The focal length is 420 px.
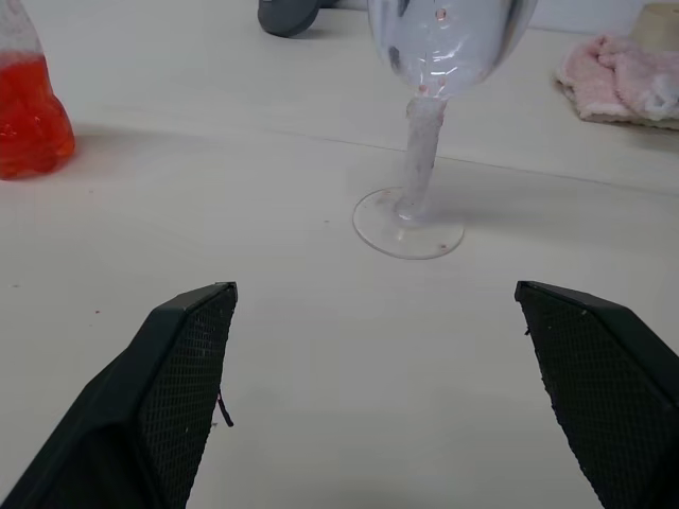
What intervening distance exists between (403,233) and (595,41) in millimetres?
366

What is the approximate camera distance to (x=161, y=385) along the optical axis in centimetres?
6.3

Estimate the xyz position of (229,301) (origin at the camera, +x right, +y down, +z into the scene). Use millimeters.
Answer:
(-24, 11, 98)

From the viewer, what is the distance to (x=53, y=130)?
30.3cm

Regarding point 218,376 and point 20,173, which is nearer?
point 218,376

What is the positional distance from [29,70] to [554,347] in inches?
13.53

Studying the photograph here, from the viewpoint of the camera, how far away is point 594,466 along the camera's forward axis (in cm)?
7.3

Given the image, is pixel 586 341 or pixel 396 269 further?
pixel 396 269

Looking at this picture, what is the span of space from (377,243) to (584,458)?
0.654 ft

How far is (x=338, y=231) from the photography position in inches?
11.03

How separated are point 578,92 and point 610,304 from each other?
0.431m

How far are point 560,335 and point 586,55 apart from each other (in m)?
0.473

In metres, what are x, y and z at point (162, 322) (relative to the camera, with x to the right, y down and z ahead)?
(-0.030, 0.012, 0.072)

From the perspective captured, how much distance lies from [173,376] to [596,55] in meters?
0.532

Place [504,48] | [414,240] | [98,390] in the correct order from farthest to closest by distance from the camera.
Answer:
[414,240] → [504,48] → [98,390]

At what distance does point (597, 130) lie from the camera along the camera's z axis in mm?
422

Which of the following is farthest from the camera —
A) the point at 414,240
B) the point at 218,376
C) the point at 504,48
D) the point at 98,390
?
the point at 414,240

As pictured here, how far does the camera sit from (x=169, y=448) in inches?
2.56

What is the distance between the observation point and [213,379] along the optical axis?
0.085 m

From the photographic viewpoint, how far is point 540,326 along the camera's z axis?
0.093m

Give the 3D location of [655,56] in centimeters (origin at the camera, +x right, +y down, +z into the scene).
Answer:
(33.6, -20.7, 43.6)

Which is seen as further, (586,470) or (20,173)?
(20,173)

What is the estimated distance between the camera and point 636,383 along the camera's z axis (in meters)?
0.064
